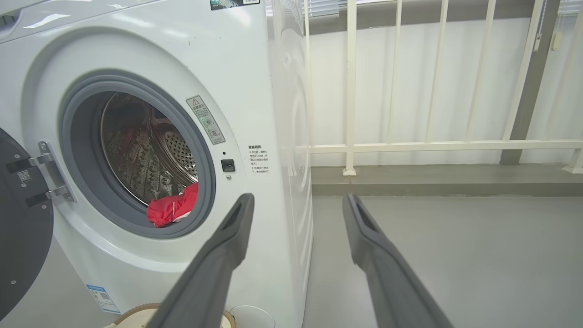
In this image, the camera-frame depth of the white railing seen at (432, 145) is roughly 47in.
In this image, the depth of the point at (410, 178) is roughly 48in.
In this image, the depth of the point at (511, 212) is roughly 38in.
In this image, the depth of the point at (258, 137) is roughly 13in.
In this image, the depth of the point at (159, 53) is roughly 13in.
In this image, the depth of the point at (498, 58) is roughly 42in.
